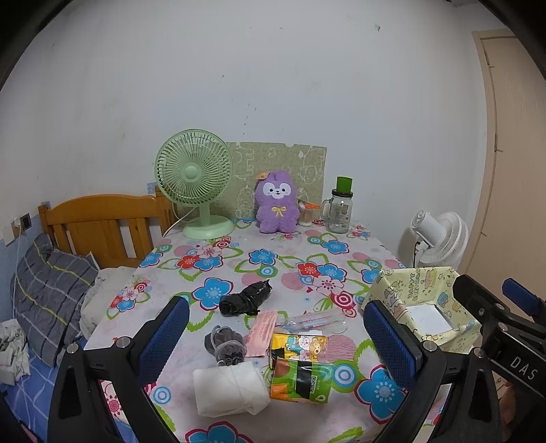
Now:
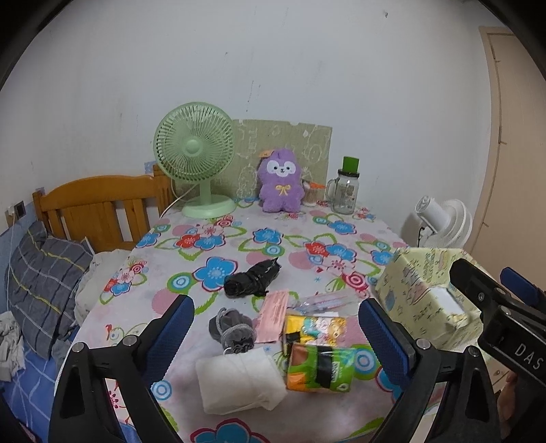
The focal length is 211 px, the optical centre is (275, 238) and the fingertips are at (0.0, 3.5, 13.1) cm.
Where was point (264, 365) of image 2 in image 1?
[252, 377]
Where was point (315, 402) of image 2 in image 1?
[296, 410]
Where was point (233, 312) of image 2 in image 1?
[226, 329]
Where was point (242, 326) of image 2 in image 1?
[233, 342]
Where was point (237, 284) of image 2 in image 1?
[230, 305]
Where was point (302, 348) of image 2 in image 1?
[284, 362]
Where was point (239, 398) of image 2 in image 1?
[228, 404]
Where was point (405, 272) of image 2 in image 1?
[386, 294]
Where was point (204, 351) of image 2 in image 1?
[201, 363]
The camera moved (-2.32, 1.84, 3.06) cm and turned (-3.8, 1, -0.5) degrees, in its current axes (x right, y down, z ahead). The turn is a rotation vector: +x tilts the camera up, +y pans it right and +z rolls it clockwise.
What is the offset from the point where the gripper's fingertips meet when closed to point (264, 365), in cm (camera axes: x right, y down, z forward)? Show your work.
Same point in image 1: (252, 377)
Lens distortion: too large to triangulate
Depth ~ 20.0 cm
Right of the camera ~ -1.1 cm
Down from the camera ~ 14.0 cm
Offset = (right, down, depth) - fingertips = (-1.1, 14.0, 20.0) - (0.0, 3.5, 13.1) = (-1.1, 10.5, 6.9) cm
If I closed now, would that point be between the fingertips? no
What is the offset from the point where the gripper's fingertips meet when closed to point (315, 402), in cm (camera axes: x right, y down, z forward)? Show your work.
Same point in image 1: (296, 410)
Lens distortion: too large to triangulate
Depth ~ 17.7 cm
Right of the camera ~ 4.5 cm
Down from the camera ~ 18.3 cm
Offset = (right, down, depth) - fingertips = (4.5, 18.3, 17.7) - (0.0, 3.5, 13.1) = (4.5, 14.8, 4.6) cm
If I closed now, would that point be between the fingertips? no
